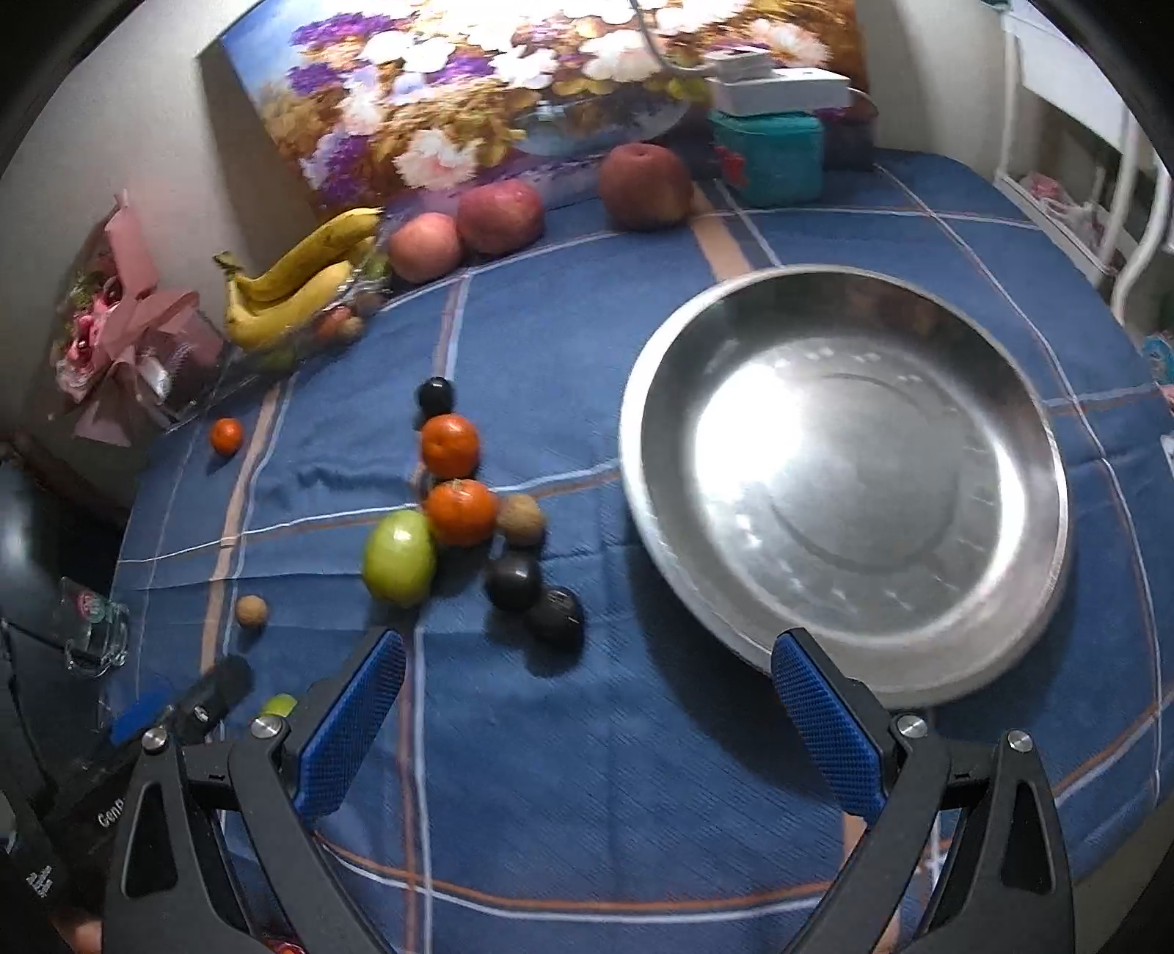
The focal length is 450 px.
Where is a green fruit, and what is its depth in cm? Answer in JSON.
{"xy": [401, 555], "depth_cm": 20.5}
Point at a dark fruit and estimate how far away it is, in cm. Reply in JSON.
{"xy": [515, 574], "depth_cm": 19.7}
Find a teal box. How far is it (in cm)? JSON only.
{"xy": [772, 157], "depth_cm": 25.5}
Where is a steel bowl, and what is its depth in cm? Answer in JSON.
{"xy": [837, 459], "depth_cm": 19.8}
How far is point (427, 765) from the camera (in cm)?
18.4
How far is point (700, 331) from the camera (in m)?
0.22
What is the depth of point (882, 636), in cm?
15.6
